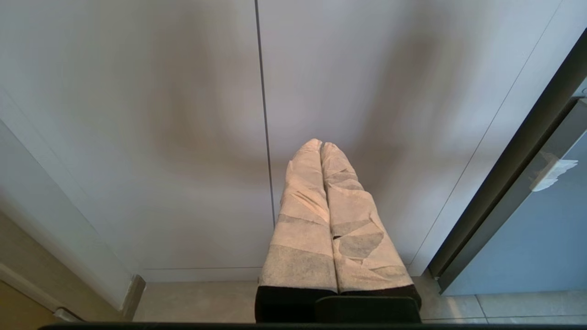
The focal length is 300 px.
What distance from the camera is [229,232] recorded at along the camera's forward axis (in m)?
0.839

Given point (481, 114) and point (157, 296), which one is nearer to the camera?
point (481, 114)

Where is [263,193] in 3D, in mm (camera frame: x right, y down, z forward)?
(-66, 63, 723)

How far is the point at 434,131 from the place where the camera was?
2.014ft

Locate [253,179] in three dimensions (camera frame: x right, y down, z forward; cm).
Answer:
(-8.6, 2.9, 68.5)

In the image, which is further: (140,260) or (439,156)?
(140,260)

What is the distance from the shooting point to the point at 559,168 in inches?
23.12

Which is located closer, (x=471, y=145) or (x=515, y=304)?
(x=471, y=145)

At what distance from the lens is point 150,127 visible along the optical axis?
56.7 centimetres

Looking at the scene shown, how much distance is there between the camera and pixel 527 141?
63.9 centimetres

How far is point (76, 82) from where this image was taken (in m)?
0.493

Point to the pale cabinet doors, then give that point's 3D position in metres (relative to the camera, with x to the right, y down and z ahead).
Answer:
(161, 115), at (-0.237, -0.094, 0.548)

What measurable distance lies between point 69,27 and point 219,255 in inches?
27.24

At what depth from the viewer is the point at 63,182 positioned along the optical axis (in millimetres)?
650

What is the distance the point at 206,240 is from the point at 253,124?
1.463 feet

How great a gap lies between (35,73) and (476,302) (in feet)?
4.454

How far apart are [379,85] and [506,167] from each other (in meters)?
0.417

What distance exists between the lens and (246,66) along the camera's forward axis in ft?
1.613
